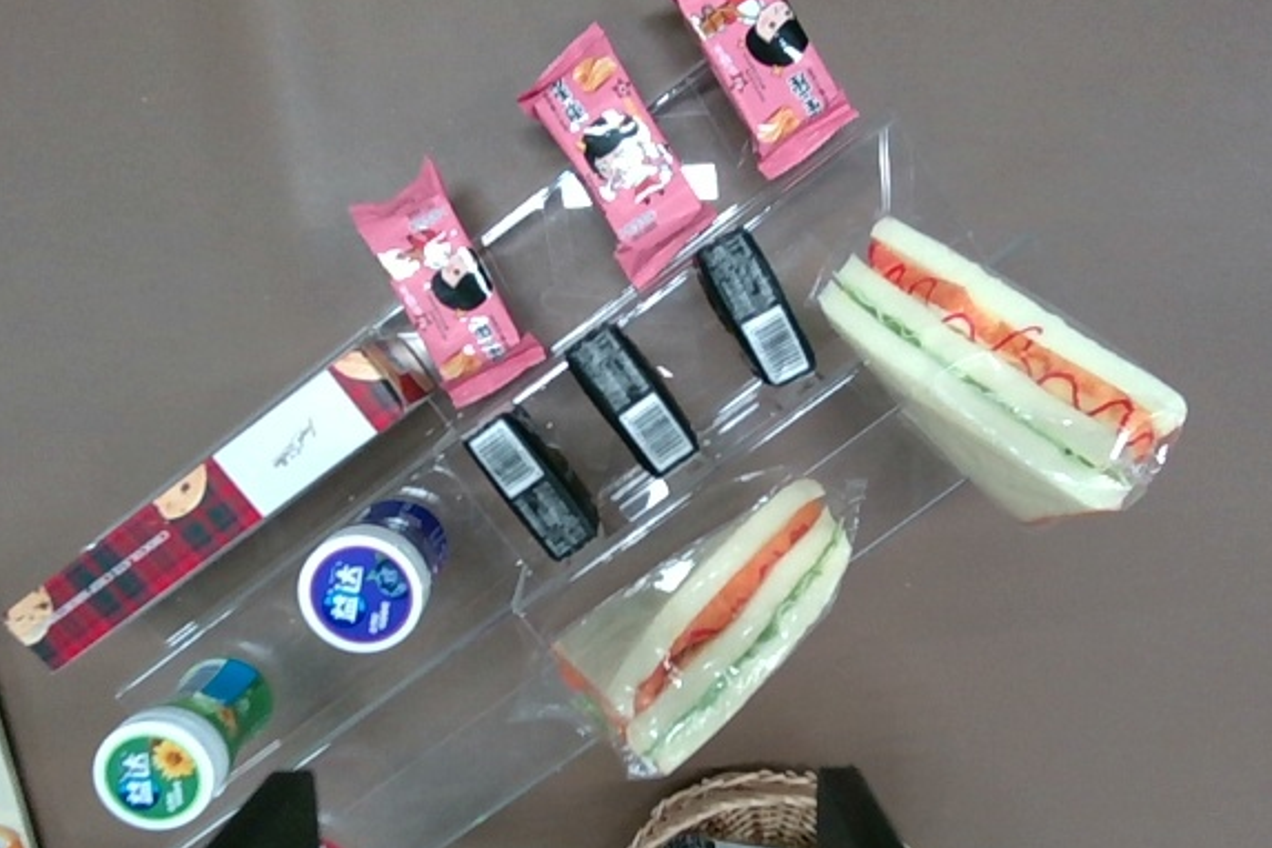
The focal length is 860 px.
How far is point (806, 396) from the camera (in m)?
0.529
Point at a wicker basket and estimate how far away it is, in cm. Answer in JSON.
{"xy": [764, 809], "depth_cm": 56.5}
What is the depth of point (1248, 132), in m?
0.512
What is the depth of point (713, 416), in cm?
53.1
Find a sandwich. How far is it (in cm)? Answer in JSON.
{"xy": [1060, 427], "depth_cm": 29.9}
